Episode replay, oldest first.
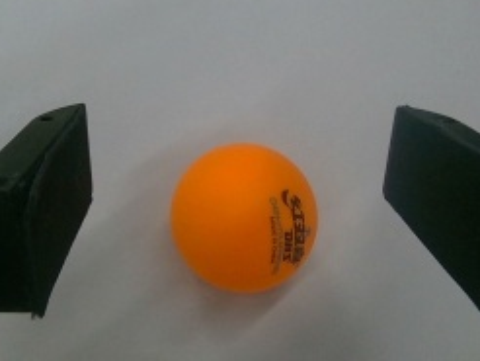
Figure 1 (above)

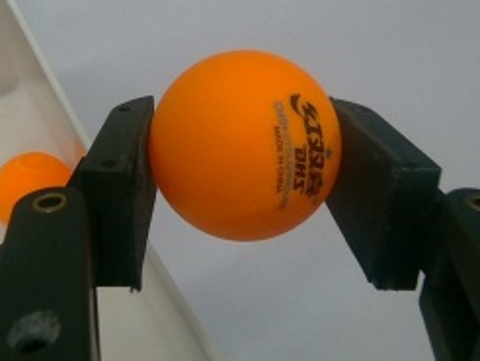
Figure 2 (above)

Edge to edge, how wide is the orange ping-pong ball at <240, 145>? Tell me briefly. Close to 4.1 centimetres.
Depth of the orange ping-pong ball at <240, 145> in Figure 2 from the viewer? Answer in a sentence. It's roughly 8.2 centimetres from the lens.
